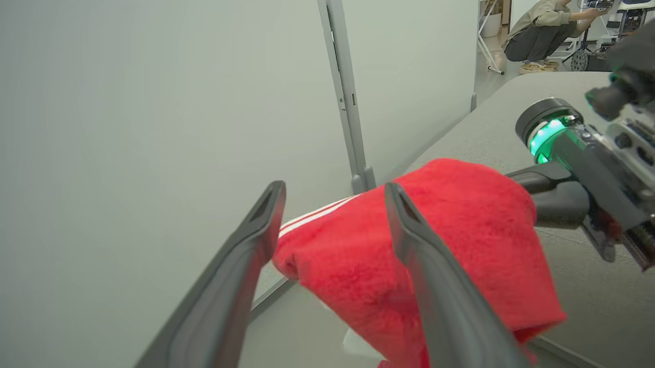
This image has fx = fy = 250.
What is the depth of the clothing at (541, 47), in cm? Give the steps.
Actual size ≈ 28.3 cm
Endpoints: (540, 26), (542, 59)
Size in pixels = sqrt((542 - 540)^2 + (59 - 26)^2) = 33 px
Distance = focal length * actual size / size in pixels = 250 * 28.3 / 33 = 214.4 cm
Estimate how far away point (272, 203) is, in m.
0.093
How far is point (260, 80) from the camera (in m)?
0.556
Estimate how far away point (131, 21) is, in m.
0.379
